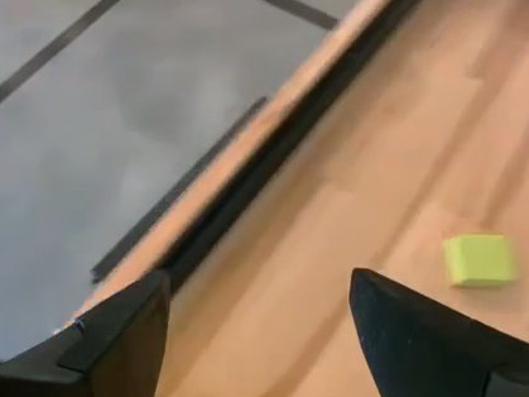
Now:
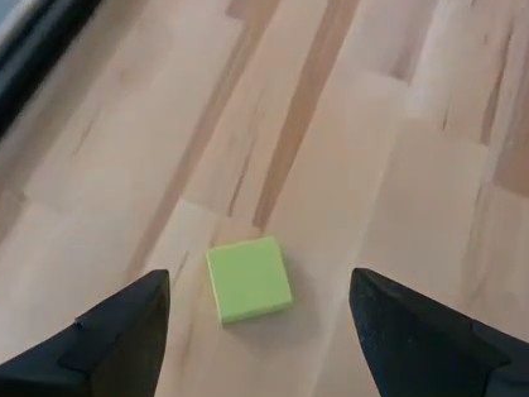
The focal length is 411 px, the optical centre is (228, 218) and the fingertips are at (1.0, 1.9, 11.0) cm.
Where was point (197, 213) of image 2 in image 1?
[438, 211]
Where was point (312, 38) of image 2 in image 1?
out of view
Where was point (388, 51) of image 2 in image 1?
out of view
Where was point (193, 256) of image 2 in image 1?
[434, 239]
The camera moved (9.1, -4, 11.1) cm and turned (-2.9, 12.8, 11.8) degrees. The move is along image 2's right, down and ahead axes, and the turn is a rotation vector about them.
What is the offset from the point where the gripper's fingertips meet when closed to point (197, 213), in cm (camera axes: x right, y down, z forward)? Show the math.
Match in image 1: (438, 211)
Lens distortion: small
Without the rotation = (438, 211) rotated by (2.9, -12.8, -11.8) degrees = (326, 161)
Shift in x = 326 - 197 = 129 px
Pixels from centre = 326 - 228 = 98 px
Depth = (focal length * move right - pixels from centre * move ahead) / shift = (411 * 9.1 - 98 * 11.1) / 129 = (3740.1 - 1087.8) / 129 = 2652.3 / 129 = 20.6 cm
Right of the camera = (x - centre x) * depth / focal length = (197 - 228) * 20.6 / 411 = -1.6 cm
Down from the camera = (y - centre y) * depth / focal length = (213 - 218) * 20.6 / 411 = -0.3 cm
Offset = (right, down, depth) - fingertips = (-1.6, -0.3, 20.6) - (1.0, 1.9, 11.0) = (-2.6, -2.2, 9.6) cm
Would the fingertips close on that exact spot? no
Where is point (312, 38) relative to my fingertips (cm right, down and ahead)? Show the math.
Match in image 1: out of view, so can't triangulate
Estimated depth: about 24.1 cm
Right of the camera = (x - centre x) * depth / focal length = (312 - 228) * 24.1 / 411 = 4.9 cm
Down from the camera = (y - centre y) * depth / focal length = (38 - 218) * 24.1 / 411 = -10.6 cm
Offset = (right, down, depth) - fingertips = (4.9, -10.6, 24.1) - (1.0, 1.9, 11.0) = (3.9, -12.5, 13.1) cm
Would the fingertips close on that exact spot? no
